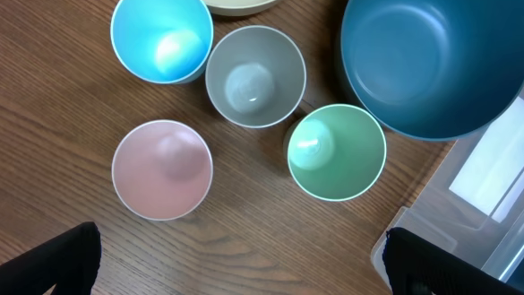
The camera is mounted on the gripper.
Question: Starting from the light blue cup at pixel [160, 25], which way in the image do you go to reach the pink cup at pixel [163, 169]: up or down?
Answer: down

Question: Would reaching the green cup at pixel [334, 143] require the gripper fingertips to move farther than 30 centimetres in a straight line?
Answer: no

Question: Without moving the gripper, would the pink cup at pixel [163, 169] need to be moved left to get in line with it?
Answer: no

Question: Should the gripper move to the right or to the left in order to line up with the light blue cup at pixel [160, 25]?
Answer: left

